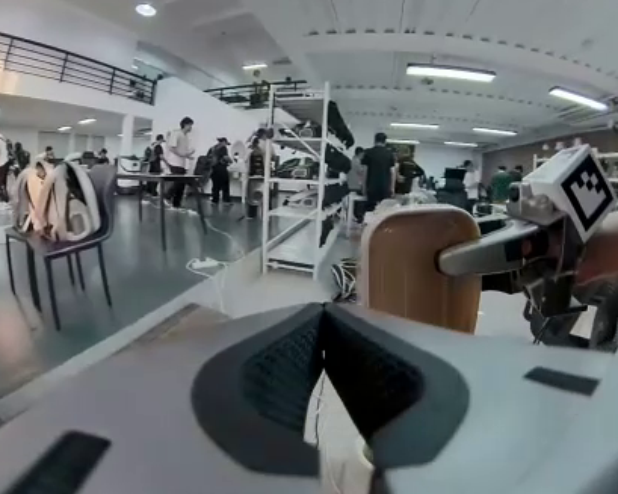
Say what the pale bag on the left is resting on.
A dark chair.
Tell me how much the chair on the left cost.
Can't tell from the photo.
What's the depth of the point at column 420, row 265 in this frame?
Approx. 0.21m.
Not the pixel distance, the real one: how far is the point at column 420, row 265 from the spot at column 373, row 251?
Approx. 0.05m.
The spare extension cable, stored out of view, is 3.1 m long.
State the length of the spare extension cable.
3.1 m.
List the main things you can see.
A gripper, a chair holding a bag, a table, white shelving, a brown panel, a cube with a black-and-white marker, ceiling lights, railings and several people.
